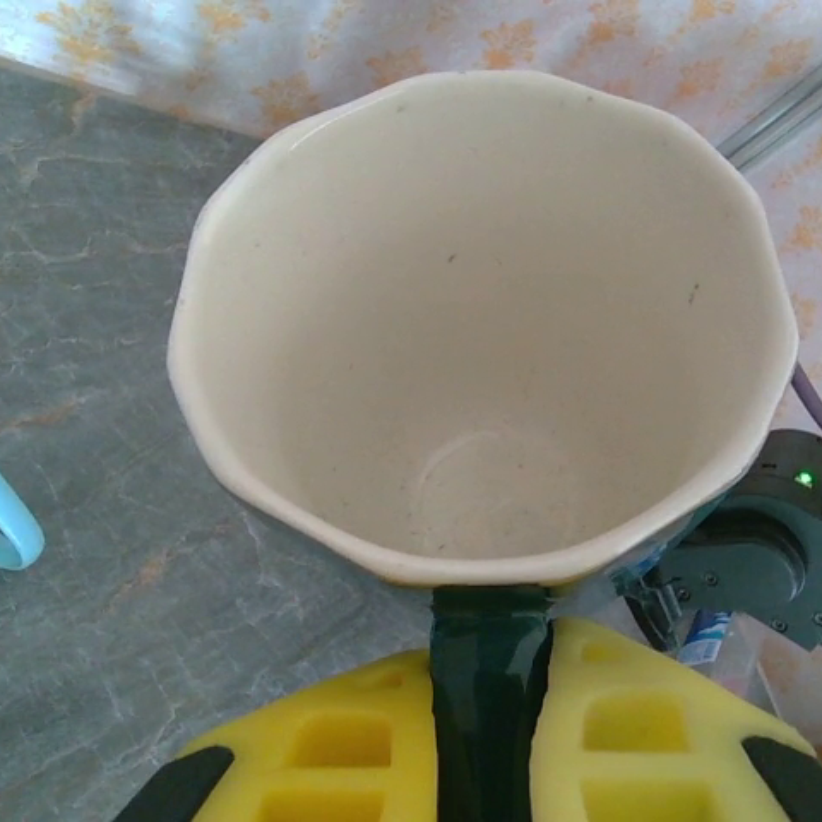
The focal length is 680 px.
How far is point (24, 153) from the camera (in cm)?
41.9
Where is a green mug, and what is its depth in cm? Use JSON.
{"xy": [485, 326], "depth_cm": 13.8}
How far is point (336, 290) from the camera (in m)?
0.120
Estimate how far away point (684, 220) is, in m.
0.107
